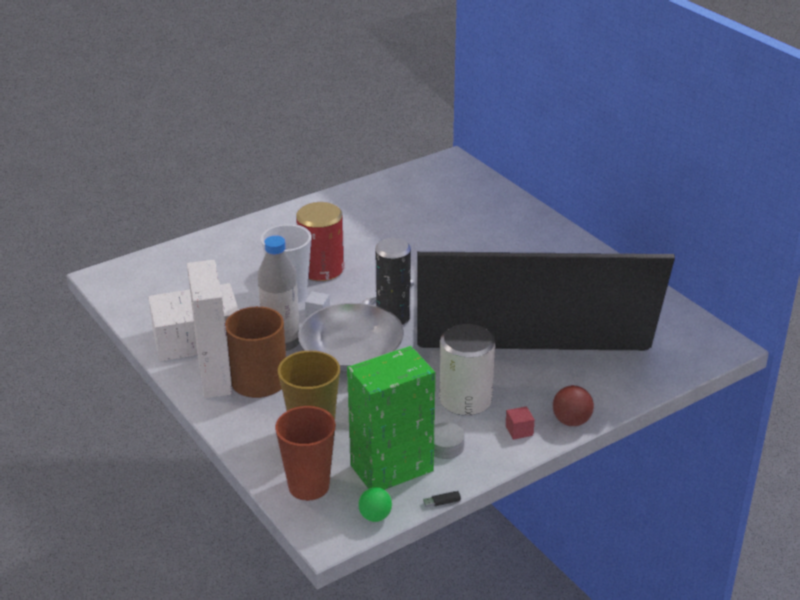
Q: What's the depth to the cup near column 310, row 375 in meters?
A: 1.74 meters
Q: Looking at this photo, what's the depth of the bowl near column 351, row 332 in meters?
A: 1.94 meters
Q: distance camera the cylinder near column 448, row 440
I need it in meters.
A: 1.71 meters
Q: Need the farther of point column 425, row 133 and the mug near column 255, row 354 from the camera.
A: point column 425, row 133
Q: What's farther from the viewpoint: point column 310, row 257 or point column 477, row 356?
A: point column 310, row 257
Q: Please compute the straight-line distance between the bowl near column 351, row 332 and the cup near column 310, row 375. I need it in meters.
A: 0.21 meters
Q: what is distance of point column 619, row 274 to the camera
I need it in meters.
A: 1.76 meters
